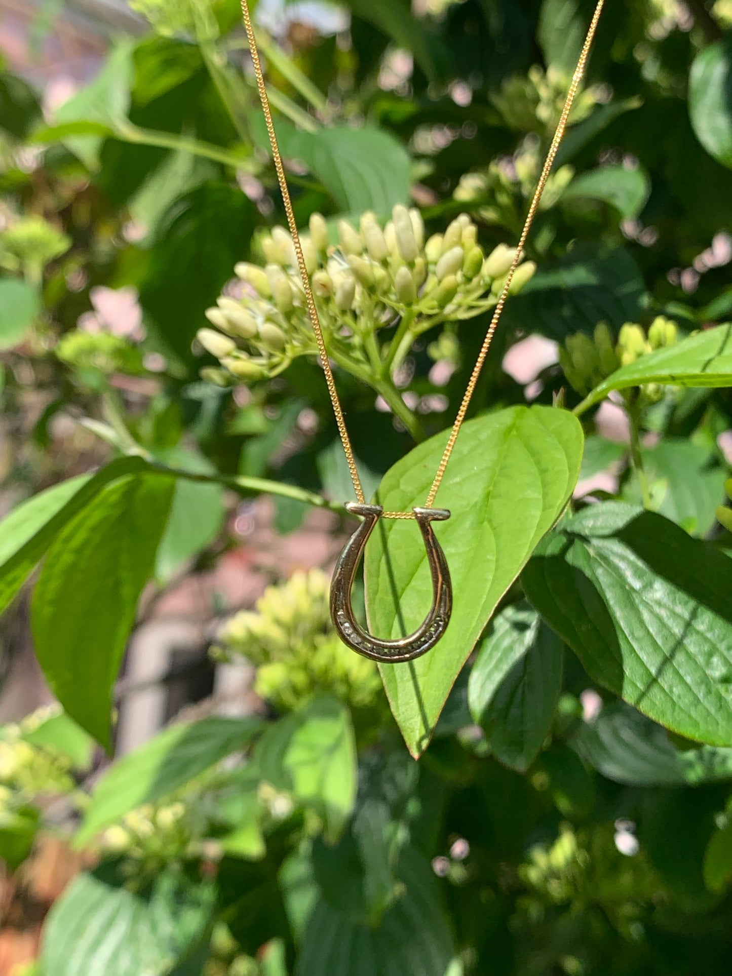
Looking through the camera, the green leaf at (473, 542) is about 14.7 cm away.
Looking through the camera, the flower cluster at (353, 294) is about 17.3 cm away.
Looking through the camera, the white flower bud at (404, 234) is about 17.3 cm away.
Looking through the camera, the spot at pixel (522, 520) is about 14.3 cm away.
Looking through the camera, the spot at pixel (542, 676) is about 17.3 cm away.
